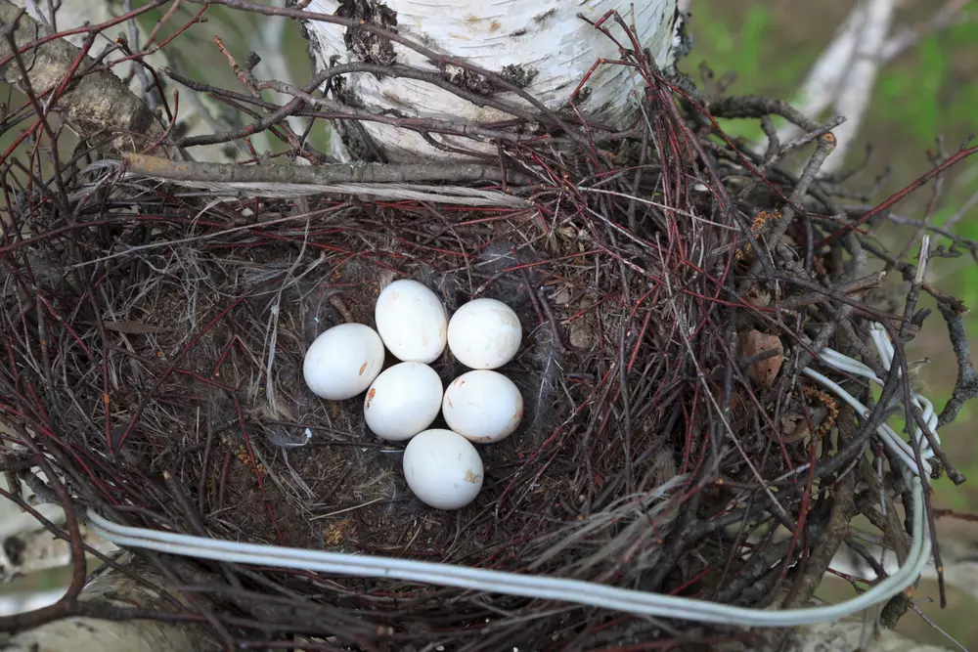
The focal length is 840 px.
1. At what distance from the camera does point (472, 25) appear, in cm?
It's about 30.2 cm away.
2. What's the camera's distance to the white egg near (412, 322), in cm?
I'd say 37.3 cm.
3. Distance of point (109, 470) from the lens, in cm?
Somewhere near 32.6 cm.
